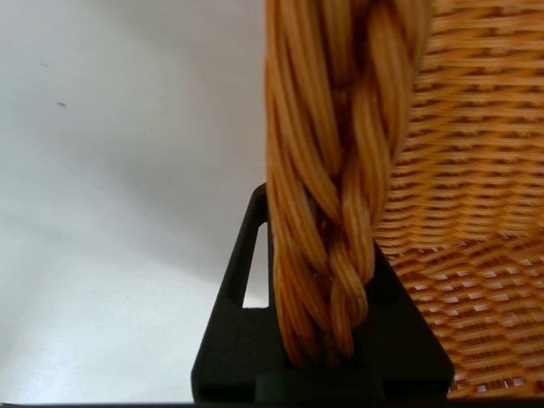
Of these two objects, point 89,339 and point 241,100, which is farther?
point 89,339

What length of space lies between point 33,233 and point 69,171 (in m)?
0.039

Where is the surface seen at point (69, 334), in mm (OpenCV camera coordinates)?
(-114, 74, 203)

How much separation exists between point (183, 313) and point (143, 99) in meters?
0.127

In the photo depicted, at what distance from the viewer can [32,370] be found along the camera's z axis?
0.219 meters

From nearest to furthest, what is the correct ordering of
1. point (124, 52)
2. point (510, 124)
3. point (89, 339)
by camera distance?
point (124, 52) → point (510, 124) → point (89, 339)

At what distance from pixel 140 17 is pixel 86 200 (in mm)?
77

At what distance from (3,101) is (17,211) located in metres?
0.048

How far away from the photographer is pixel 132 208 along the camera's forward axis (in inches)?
6.15

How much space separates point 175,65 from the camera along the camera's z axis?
12.2 cm

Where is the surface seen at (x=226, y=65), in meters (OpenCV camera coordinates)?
(-0.016, -0.047, 0.125)

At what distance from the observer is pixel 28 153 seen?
134 mm

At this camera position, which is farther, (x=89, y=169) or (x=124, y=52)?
(x=89, y=169)

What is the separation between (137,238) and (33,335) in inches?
3.78

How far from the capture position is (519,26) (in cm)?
12.2

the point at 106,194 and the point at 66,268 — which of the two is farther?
the point at 66,268

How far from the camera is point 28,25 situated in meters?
0.109

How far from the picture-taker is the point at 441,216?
6.38 inches

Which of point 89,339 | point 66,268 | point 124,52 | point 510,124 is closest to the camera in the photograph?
point 124,52

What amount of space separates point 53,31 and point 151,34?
29 millimetres

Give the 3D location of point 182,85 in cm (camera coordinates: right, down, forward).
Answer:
(-3.1, -4.1, 12.7)

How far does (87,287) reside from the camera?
182mm

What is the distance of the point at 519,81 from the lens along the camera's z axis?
132 mm
